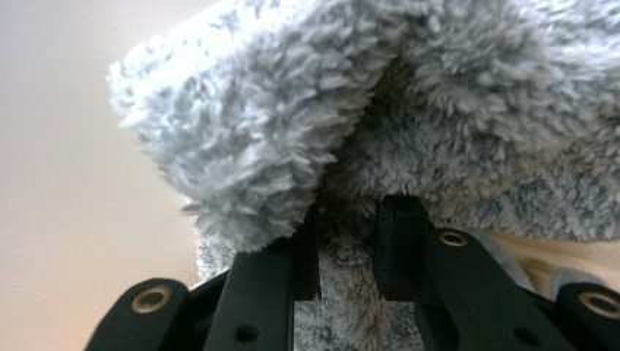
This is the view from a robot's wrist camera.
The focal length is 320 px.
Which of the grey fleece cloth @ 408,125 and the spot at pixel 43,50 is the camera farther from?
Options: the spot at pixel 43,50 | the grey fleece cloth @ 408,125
the spot at pixel 43,50
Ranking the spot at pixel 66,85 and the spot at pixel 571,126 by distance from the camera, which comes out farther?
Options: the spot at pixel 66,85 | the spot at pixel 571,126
the spot at pixel 66,85
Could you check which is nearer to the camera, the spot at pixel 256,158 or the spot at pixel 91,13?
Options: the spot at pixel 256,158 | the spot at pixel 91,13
the spot at pixel 256,158
